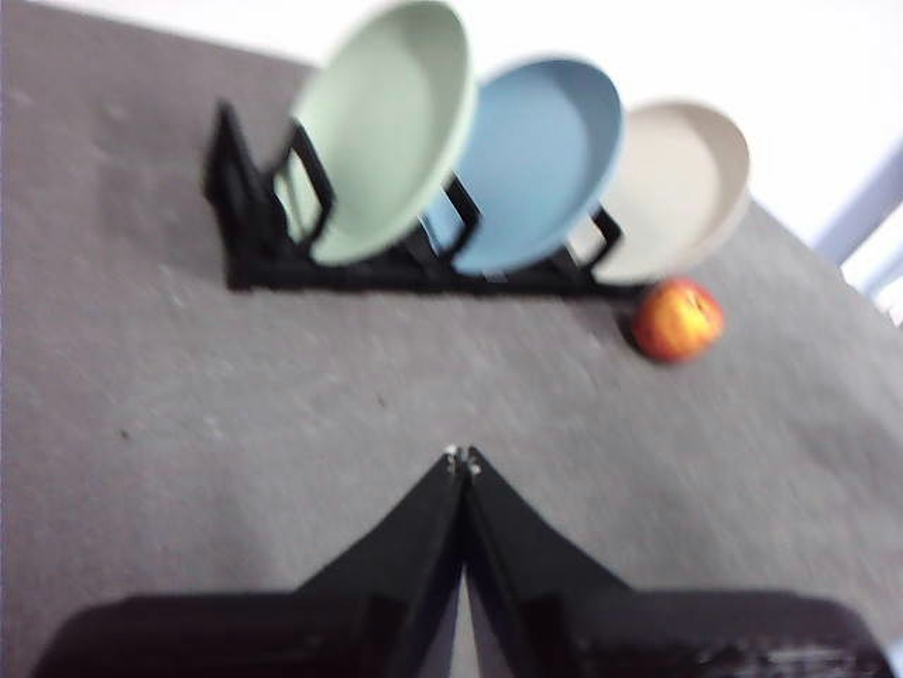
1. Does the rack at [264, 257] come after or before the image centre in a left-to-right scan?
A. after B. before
B
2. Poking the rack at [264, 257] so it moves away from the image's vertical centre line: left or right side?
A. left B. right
B
